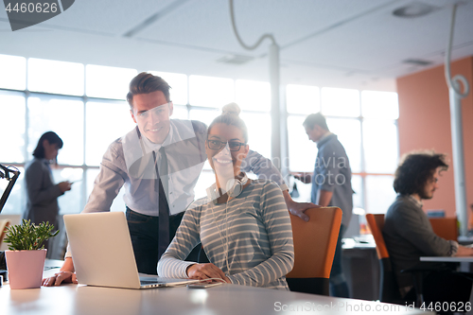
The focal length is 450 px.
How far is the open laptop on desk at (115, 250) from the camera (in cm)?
114.9
